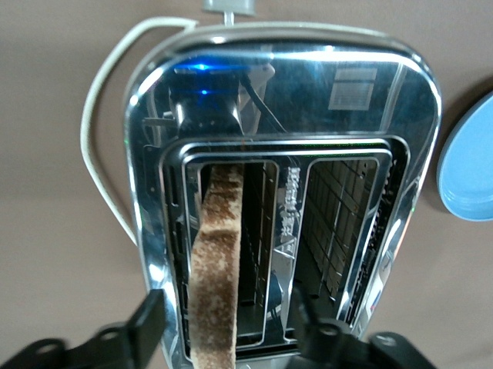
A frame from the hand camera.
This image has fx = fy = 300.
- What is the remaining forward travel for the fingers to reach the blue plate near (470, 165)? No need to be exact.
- 0.22 m
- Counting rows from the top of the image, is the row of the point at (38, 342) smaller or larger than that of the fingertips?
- Larger
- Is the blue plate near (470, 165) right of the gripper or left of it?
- Right
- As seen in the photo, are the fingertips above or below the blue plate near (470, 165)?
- Below
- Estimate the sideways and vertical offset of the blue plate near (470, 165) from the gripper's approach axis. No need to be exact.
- 0.29 m to the right / 0.07 m up
